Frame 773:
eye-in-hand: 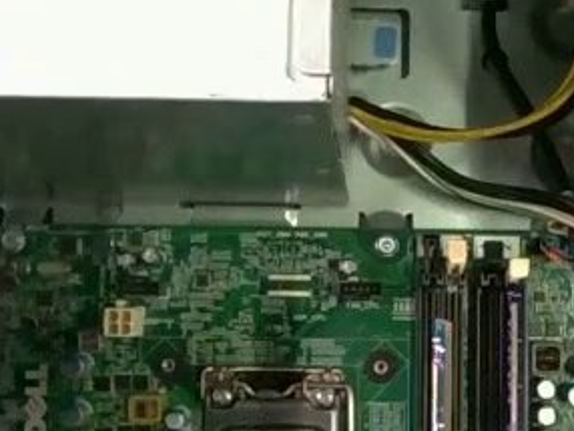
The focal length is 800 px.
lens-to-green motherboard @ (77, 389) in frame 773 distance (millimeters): 288
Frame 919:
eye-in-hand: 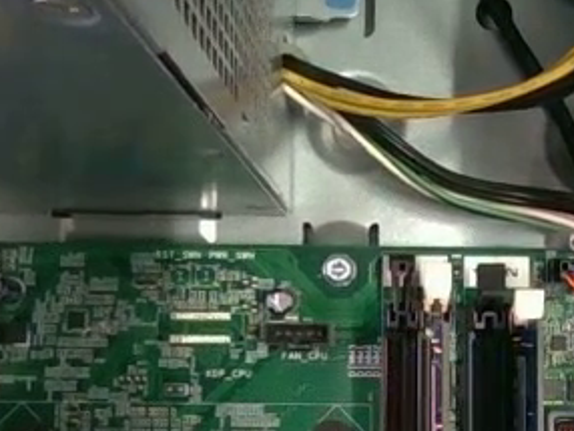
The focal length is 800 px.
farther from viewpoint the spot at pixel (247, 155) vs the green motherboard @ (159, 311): green motherboard @ (159, 311)
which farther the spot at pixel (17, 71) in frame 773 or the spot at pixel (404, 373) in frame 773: spot at pixel (404, 373) in frame 773
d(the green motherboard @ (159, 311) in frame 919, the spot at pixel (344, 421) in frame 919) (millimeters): 54
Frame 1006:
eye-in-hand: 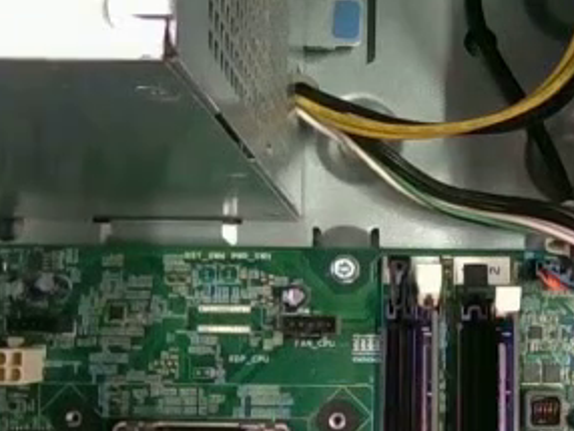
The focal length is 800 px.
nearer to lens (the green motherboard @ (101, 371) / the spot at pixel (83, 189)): spot at pixel (83, 189)
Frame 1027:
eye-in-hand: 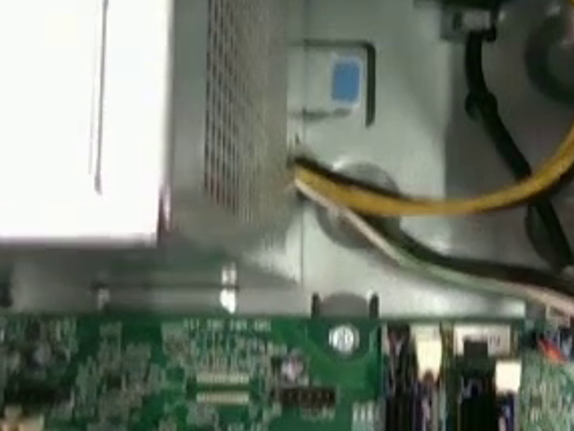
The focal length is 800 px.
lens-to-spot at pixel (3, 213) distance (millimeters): 92
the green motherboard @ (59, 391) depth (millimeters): 233
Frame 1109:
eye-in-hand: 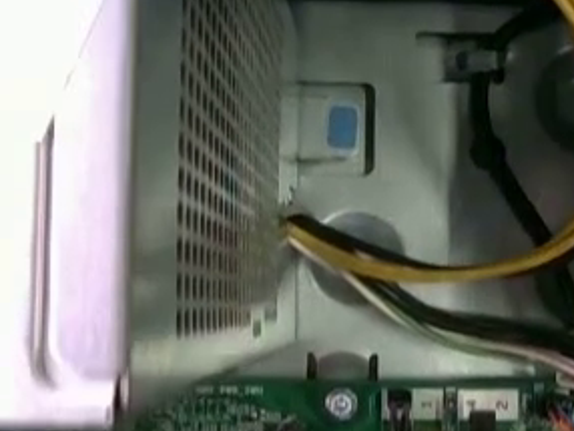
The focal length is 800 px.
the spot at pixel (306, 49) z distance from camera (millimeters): 234
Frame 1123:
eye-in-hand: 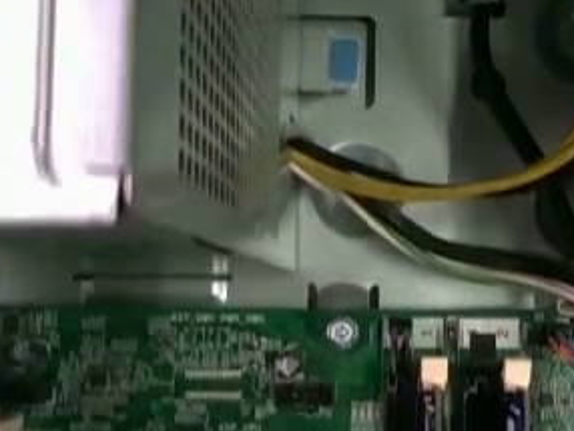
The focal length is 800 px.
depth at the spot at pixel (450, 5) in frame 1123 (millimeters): 231
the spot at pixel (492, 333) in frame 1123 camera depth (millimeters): 202
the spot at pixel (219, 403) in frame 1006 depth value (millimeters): 228
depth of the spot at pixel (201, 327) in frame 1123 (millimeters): 217
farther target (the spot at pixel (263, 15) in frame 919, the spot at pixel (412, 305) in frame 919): spot at pixel (412, 305) in frame 919
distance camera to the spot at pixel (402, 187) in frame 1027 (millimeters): 240
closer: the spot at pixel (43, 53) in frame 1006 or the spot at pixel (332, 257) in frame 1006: spot at pixel (43, 53) in frame 1006
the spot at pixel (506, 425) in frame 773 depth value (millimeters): 259
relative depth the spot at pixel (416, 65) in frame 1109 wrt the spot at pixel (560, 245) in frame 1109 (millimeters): 66
